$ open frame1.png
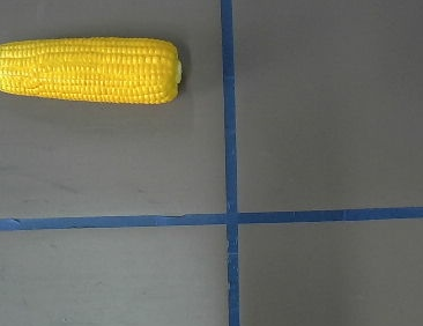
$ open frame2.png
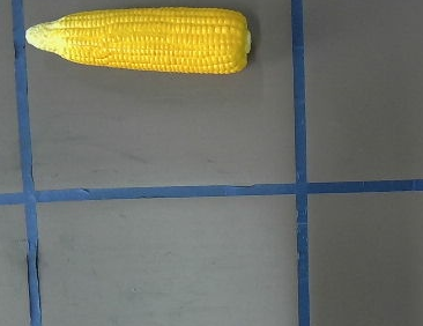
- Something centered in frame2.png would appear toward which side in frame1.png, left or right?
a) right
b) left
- b
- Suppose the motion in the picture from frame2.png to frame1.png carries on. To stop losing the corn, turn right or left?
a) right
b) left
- b
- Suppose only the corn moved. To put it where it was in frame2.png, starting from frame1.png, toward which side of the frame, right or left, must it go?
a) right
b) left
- a
